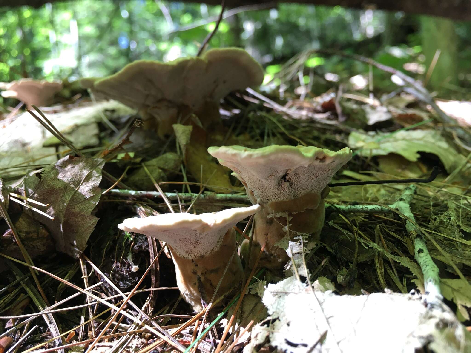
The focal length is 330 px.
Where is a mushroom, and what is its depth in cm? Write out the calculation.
Location: (180, 84)
Opposite edges: (95, 94), (262, 73)
Apparent size = √((262 − 95)² + (94 − 73)²) = 168 px
Actual size ≈ 8.8 cm
Distance from the camera = focal length × actual size / apparent size = 330 × 8.8 / 168 = 17.3 cm
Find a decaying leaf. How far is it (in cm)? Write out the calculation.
Location: (406, 146)
Opposite edges: (349, 139), (464, 157)
Apparent size = √((464 − 349)² + (157 − 139)²) = 116 px
Actual size ≈ 6.4 cm
Distance from the camera = focal length × actual size / apparent size = 330 × 6.4 / 116 = 18.2 cm
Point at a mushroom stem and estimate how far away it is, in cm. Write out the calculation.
Location: (208, 272)
Opposite edges: (180, 291), (235, 250)
Apparent size = √((235 − 180)² + (291 − 250)²) = 69 px
Actual size ≈ 2.3 cm
Distance from the camera = focal length × actual size / apparent size = 330 × 2.3 / 69 = 11.0 cm
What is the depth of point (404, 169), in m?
0.170
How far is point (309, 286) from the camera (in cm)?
9.5
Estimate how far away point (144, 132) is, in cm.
19.2
